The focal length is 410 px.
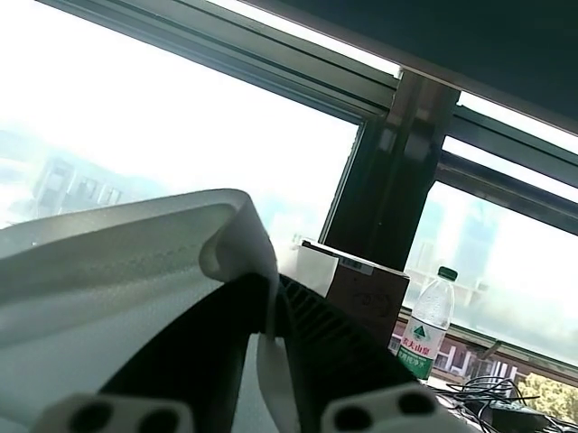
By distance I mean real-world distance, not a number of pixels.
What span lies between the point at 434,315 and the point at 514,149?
47.5 cm

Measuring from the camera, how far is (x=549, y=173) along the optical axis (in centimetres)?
96.7

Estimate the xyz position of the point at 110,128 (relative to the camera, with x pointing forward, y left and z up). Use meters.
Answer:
(0.921, 0.390, 0.185)

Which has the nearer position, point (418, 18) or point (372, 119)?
point (418, 18)

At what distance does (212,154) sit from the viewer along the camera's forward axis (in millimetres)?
953

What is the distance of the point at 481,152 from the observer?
3.310ft

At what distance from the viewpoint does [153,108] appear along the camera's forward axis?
0.94m

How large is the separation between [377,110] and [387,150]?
10.4 cm

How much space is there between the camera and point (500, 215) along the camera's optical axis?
1043 mm

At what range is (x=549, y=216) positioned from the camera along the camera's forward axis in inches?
40.10

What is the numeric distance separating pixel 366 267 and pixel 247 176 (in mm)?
375

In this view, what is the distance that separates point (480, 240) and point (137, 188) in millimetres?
841

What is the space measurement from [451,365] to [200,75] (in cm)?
90.8

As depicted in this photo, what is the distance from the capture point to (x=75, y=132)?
90.8cm

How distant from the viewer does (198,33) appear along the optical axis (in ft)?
3.07

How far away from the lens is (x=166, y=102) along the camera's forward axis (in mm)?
943

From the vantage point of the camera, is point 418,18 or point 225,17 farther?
point 225,17

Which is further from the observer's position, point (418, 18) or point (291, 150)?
point (291, 150)

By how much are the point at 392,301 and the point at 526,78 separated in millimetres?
404

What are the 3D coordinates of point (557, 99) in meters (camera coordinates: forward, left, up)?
(0.532, -0.353, 0.144)

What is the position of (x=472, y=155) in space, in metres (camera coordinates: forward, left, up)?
(1.003, -0.457, 0.135)
